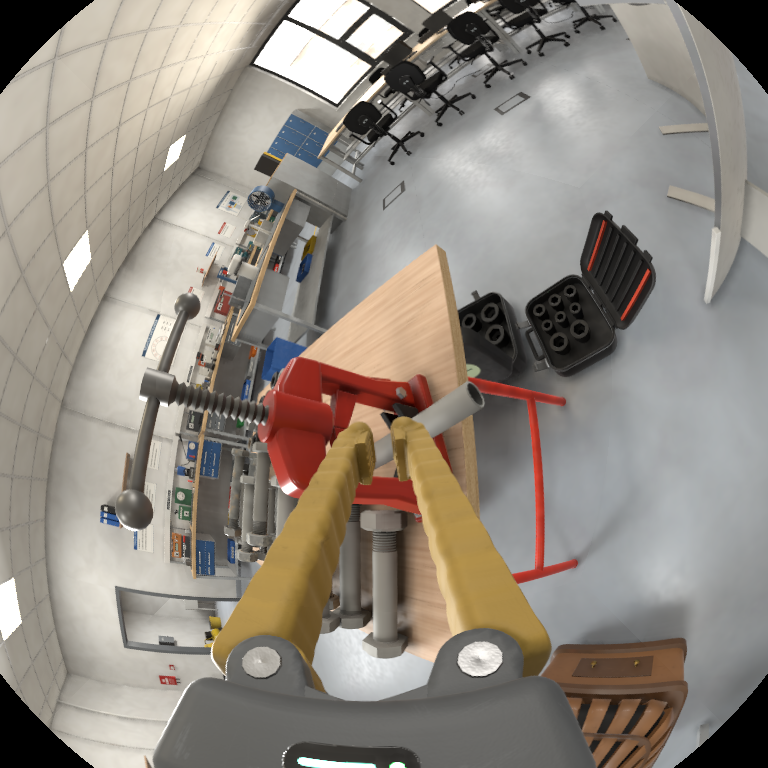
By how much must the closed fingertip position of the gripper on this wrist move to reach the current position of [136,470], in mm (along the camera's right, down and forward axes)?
(-185, 15, -74)

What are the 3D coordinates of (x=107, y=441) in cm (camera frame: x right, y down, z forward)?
(-410.6, 85.4, 284.8)

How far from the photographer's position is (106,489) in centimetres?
262.3

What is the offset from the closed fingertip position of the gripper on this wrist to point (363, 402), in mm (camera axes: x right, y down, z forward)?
(-27, -25, 158)

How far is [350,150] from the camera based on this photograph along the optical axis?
3.45 metres

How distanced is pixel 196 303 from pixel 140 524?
0.23 meters

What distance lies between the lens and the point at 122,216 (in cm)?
264.7

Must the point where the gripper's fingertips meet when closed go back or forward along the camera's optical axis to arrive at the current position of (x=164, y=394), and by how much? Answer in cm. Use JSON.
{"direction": "back", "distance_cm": 3.1}

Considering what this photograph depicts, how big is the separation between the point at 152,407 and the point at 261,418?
10.5cm

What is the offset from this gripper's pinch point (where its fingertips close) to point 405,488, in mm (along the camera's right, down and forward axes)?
(25, 69, 87)

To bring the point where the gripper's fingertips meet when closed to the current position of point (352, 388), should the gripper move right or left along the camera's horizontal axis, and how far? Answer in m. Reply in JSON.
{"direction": "left", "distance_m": 0.038}

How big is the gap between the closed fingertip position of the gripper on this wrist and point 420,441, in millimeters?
51

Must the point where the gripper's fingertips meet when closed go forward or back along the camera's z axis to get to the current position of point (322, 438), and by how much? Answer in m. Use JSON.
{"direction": "forward", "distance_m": 0.050}

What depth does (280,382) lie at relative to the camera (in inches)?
11.24

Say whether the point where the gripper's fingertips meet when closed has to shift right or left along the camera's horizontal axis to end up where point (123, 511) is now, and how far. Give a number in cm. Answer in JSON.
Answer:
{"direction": "left", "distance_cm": 17.9}

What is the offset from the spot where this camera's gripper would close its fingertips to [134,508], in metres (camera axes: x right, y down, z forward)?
(-0.172, 0.037, -0.094)

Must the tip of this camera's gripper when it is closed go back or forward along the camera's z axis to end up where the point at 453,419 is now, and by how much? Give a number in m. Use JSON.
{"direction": "forward", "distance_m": 0.082}

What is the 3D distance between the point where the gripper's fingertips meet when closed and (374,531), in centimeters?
22.0

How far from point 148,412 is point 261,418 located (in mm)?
108

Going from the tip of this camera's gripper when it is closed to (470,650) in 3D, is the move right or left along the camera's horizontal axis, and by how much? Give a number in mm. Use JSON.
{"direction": "right", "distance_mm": 18}
